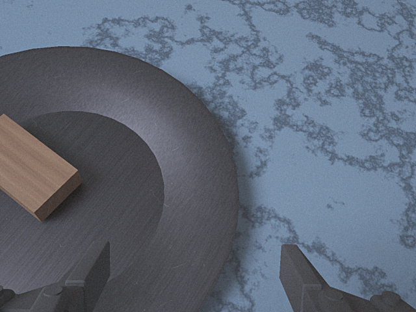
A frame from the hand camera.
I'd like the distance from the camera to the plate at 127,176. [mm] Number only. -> 269
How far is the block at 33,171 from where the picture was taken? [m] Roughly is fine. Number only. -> 0.24
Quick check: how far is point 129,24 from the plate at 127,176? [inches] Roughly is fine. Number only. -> 6
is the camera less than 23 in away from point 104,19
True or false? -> True.
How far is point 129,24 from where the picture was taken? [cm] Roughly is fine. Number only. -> 34
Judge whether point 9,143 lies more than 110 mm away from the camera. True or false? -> True.
